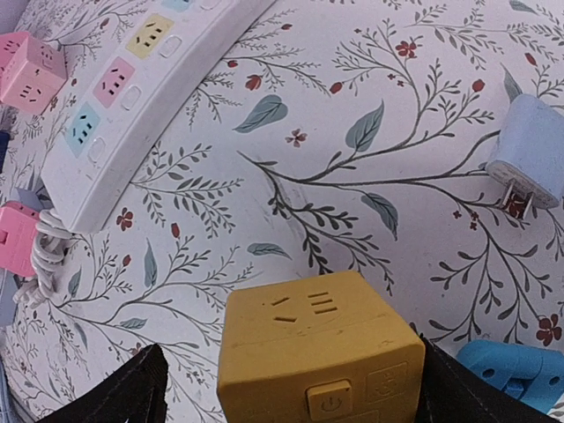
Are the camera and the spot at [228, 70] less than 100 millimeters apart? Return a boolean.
false

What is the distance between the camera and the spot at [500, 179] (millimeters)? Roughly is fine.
125

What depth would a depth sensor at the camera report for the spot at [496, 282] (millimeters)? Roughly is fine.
124

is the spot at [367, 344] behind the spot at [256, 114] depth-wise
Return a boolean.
false

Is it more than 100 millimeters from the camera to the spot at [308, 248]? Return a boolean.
true

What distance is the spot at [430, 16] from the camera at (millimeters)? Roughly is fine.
149

